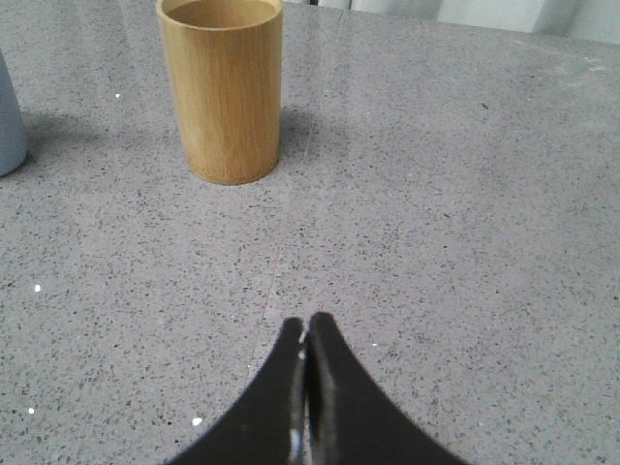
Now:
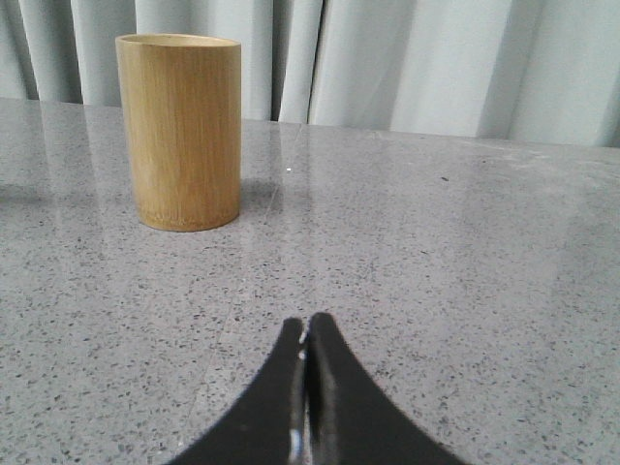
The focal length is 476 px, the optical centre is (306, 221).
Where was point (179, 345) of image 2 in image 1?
[233, 319]
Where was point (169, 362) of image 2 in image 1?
[226, 337]
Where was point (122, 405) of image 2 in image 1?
[195, 377]
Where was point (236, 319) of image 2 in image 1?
[277, 293]
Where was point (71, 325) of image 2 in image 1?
[147, 295]
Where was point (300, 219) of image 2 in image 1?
[335, 168]
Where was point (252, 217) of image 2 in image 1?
[290, 165]
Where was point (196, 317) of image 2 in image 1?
[245, 290]
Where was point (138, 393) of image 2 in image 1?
[205, 366]
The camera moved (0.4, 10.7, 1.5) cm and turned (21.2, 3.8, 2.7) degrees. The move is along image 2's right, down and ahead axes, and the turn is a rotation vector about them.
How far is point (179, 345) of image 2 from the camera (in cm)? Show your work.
In image 1: (233, 319)
Lens distortion: small
Corrected for the turn = (233, 319) rotated by (-21.2, -3.8, -2.7) degrees = (195, 536)
Shift in y = 536 - 345 = 191 px
Pixels from centre = 536 - 221 = 315 px
Depth = (focal length · move down - pixels from centre · move ahead) / shift = (476 · 10.7 - 315 · 1.5) / 191 = (5093.2 - 472.5) / 191 = 4620.7 / 191 = 24.2 cm
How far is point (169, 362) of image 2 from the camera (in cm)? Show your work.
In image 1: (226, 337)
Lens distortion: small
Corrected for the turn = (226, 337) rotated by (-21.2, -3.8, -2.7) degrees = (186, 562)
Shift in y = 562 - 362 = 200 px
Pixels from centre = 562 - 221 = 341 px
Depth = (focal length · move down - pixels from centre · move ahead) / shift = (476 · 10.7 - 341 · 1.5) / 200 = (5093.2 - 511.5) / 200 = 4581.7 / 200 = 22.9 cm
